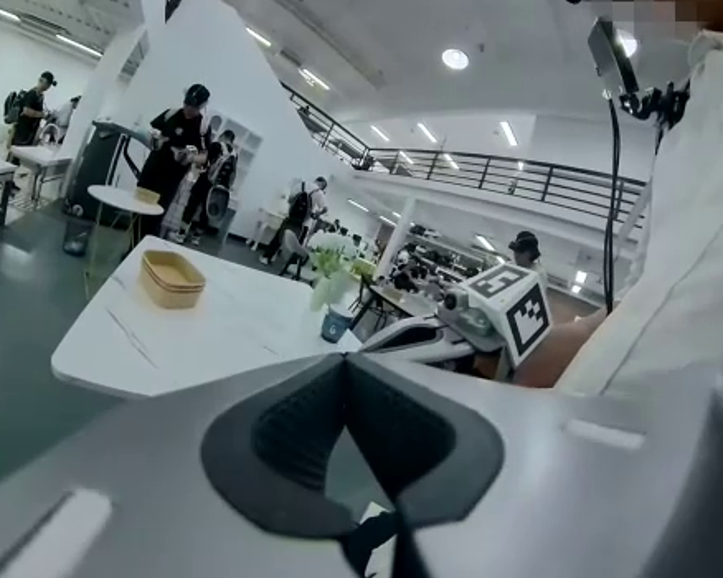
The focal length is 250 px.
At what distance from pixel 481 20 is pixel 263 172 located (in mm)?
4827

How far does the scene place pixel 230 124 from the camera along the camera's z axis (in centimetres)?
307.8

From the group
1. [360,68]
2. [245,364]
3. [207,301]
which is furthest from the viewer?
[360,68]

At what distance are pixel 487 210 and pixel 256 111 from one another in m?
4.445

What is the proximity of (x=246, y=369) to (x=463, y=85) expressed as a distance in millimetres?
6403

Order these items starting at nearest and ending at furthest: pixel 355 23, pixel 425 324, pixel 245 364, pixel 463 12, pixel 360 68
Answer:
pixel 425 324, pixel 245 364, pixel 463 12, pixel 355 23, pixel 360 68

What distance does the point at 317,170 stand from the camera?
4.621 meters

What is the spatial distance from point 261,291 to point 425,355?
706 mm

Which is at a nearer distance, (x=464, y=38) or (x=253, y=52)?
(x=253, y=52)

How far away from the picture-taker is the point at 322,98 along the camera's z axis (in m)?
6.011

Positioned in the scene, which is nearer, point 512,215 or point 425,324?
point 425,324

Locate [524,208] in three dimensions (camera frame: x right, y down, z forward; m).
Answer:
(2.747, -1.219, 3.648)

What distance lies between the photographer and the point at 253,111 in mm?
3201

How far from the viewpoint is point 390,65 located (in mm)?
4421

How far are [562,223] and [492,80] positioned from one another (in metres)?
3.312

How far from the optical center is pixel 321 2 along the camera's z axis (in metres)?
3.049

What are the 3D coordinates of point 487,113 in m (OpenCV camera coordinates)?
(2.895, -3.712, 4.316)

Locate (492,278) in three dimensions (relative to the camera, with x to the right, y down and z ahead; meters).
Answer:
(0.138, -0.007, 0.250)

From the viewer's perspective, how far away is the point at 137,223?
1.154 metres

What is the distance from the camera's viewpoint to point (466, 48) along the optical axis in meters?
3.237

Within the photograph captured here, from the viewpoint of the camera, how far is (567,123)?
3.280 metres

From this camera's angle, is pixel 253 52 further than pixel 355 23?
No

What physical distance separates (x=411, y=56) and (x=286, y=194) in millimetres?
4186
